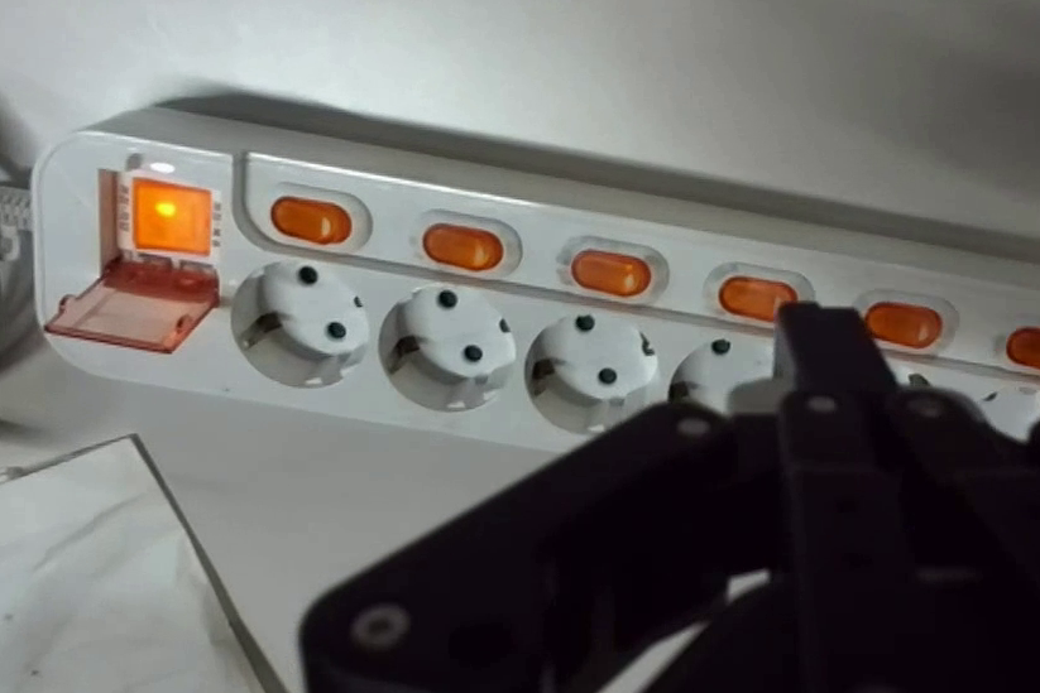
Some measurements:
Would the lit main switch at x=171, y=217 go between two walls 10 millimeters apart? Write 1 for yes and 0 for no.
0
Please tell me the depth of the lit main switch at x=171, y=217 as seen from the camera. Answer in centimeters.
That's 25.9 centimeters.
